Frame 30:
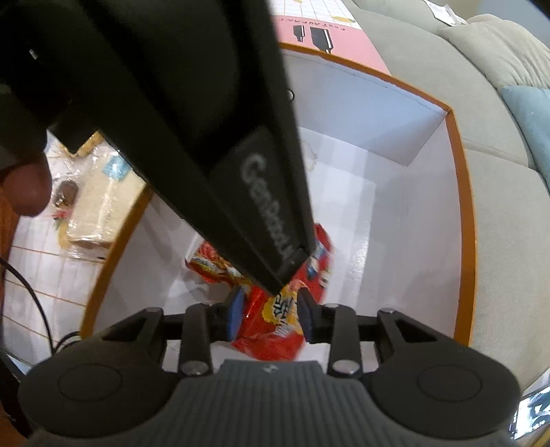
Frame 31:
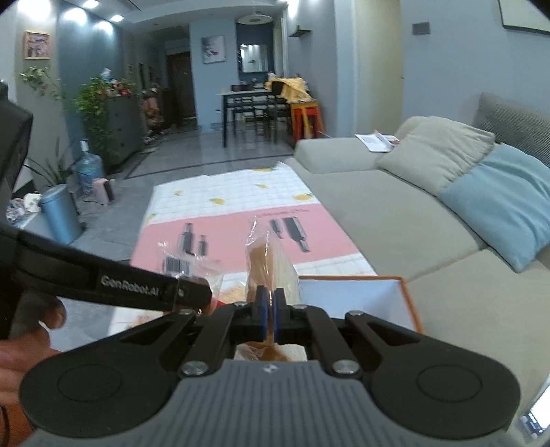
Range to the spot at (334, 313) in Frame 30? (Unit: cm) Roughly 9.0cm
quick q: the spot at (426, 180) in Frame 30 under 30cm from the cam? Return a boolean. True
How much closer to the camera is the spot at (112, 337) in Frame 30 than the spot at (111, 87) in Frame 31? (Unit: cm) 238.1cm
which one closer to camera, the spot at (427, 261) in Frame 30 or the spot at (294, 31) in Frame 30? The spot at (427, 261) in Frame 30
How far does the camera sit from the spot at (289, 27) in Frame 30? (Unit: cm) Roughly 43.9cm
